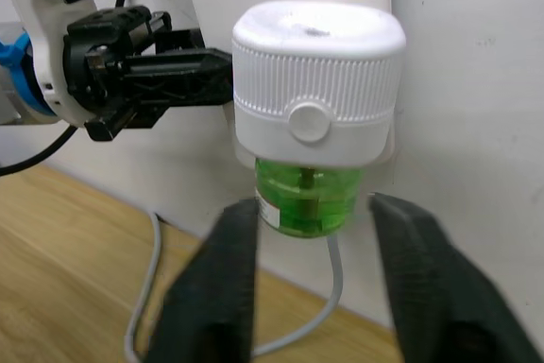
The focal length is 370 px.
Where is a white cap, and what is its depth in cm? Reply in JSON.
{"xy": [318, 64], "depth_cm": 9.9}
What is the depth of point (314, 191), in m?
0.13
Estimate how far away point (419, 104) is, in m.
0.20
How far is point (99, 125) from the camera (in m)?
0.17
